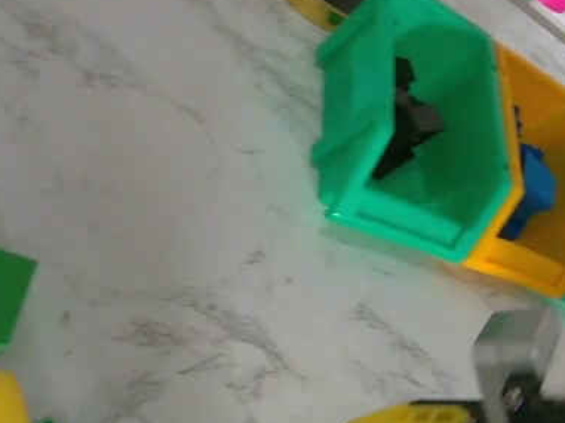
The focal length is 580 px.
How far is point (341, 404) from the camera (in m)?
0.355
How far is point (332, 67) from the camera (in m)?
0.437
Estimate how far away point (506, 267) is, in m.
0.438
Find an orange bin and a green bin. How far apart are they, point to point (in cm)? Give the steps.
Orange bin: at (561, 241), depth: about 48.7 cm
Green bin: at (463, 153), depth: about 44.0 cm
Difference in the image plane: about 11.7 cm
Depth difference = 48.7 - 44.0 = 4.7 cm
Distance = sqrt(difference in the image plane^2 + depth difference^2) = sqrt(11.7^2 + 4.7^2) = 12.6 cm
